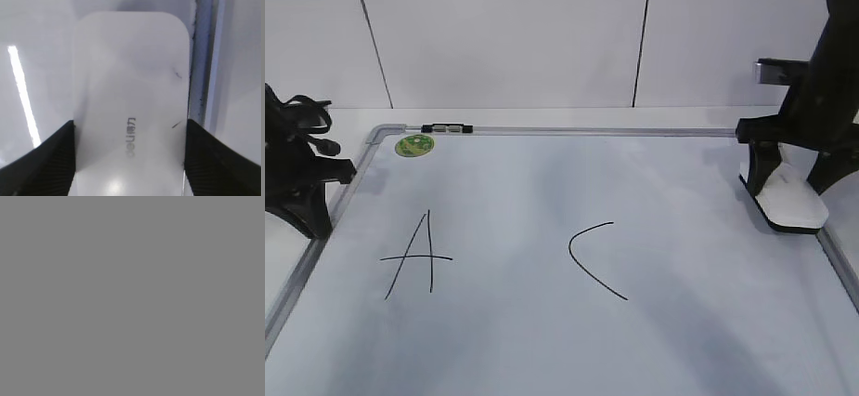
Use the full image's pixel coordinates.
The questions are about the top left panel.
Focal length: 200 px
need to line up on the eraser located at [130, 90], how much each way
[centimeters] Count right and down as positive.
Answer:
[0.1, -3.1]
